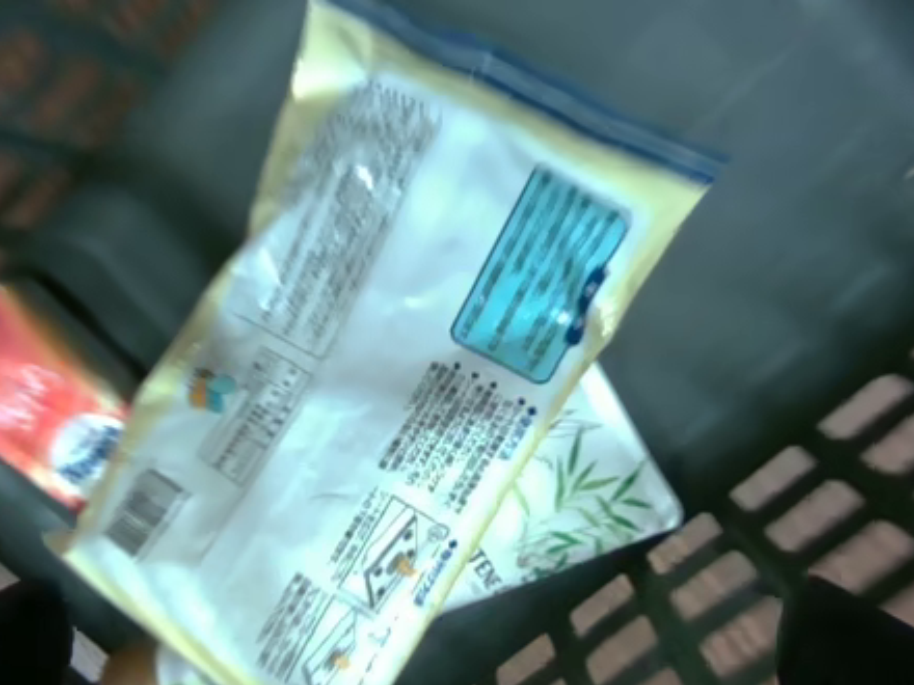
If you spun the picture half a turn, which of the pale yellow pouch or the orange-red packet at pixel (5, 376) would sit lower in the frame? Answer: the pale yellow pouch
Which has fewer pixel columns between it and the image's right edge: the pale yellow pouch or the orange-red packet at pixel (5, 376)? Answer: the pale yellow pouch
Spin the picture a full turn in its own plane. Which side of the pale yellow pouch is the orange-red packet at pixel (5, 376) on then, left or right? Answer: left
A caption banner slides in from one edge of the photo. From which edge, top or bottom, must it come to cover the orange-red packet at pixel (5, 376) before the pale yellow pouch? Answer: bottom
